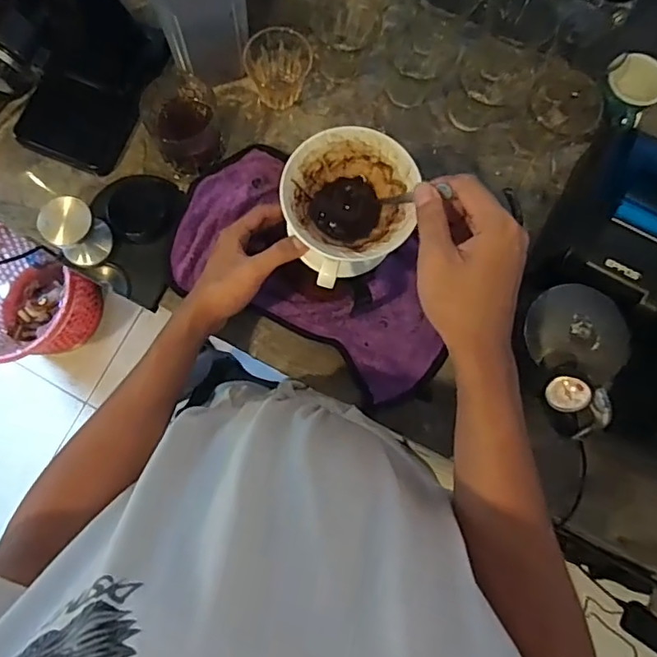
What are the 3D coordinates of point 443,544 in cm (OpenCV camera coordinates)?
(6.7, 12.7, 34.1)

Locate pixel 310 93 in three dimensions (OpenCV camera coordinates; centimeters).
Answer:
(-2.3, -29.2, 62.7)

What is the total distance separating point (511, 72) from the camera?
23.93 inches

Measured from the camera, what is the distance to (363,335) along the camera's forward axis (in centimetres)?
59.2

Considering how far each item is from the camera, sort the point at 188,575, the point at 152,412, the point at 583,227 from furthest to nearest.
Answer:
the point at 583,227 > the point at 152,412 > the point at 188,575

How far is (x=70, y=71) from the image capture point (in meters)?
0.54

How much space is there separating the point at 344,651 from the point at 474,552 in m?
0.17

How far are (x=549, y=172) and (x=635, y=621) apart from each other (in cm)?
52.2

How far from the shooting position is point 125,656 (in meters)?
0.21

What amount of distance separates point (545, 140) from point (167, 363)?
0.48m

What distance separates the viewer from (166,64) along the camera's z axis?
0.62 meters

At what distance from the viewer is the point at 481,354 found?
373 millimetres

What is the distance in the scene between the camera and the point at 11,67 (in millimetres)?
421

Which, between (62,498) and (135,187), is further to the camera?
(135,187)

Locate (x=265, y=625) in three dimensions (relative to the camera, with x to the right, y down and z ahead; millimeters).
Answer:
(-27, 121, 234)

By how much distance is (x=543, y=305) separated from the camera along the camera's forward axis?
47.7 cm

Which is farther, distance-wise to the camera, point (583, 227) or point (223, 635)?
point (583, 227)

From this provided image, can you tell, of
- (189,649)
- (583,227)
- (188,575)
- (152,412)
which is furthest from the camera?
(583,227)

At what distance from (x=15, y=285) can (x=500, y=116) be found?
4.267ft

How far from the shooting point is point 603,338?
0.48m

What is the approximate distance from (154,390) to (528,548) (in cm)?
30.8

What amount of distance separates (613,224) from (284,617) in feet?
1.61

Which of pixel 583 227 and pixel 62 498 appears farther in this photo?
pixel 583 227
